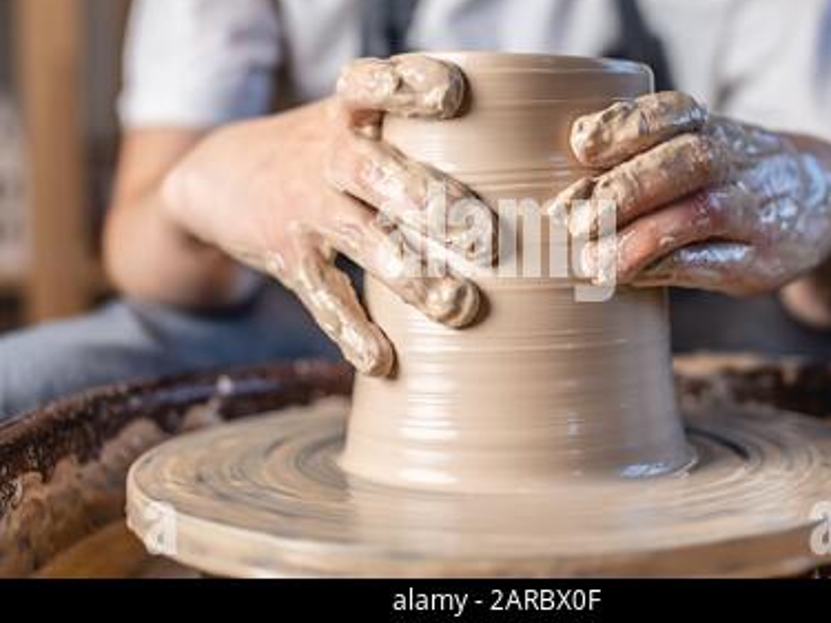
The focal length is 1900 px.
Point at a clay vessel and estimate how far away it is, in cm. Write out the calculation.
Position in the image: (528, 329)
Edge pixels: (515, 488), (532, 58)
Size in the image = √((532 − 515)² + (488 − 58)²) = 430 px
Physical size ≈ 18.5 cm
Distance = focal length × physical size ÷ size in the image = 1900 × 18.5 ÷ 430 = 81.7 cm
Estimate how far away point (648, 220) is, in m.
0.808
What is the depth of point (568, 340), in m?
0.815
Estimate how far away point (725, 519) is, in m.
0.765
